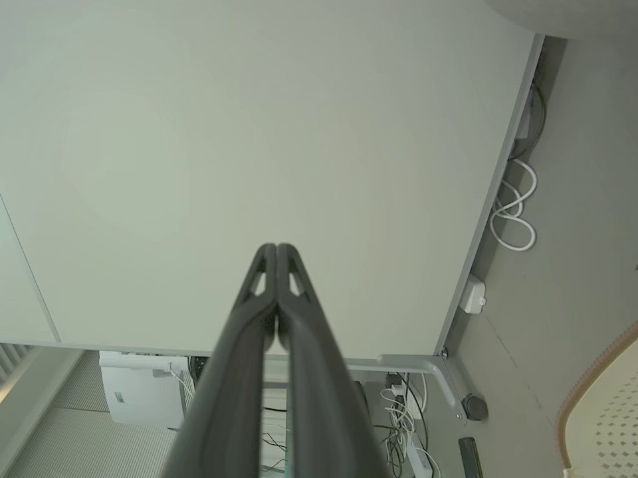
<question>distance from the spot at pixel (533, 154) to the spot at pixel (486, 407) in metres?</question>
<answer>0.636 meters</answer>
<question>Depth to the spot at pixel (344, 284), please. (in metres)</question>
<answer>0.866 meters</answer>
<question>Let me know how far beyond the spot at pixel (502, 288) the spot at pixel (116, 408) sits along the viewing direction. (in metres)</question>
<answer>0.351 meters</answer>
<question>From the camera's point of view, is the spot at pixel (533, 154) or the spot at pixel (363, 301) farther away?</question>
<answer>the spot at pixel (363, 301)</answer>
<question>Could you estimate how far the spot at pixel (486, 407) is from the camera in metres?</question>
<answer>0.880 meters</answer>
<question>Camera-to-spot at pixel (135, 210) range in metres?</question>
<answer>0.712 meters</answer>
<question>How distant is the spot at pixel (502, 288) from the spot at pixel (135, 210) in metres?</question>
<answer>0.898 meters</answer>
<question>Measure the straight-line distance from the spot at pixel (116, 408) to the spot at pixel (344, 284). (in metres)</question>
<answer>1.074 meters</answer>
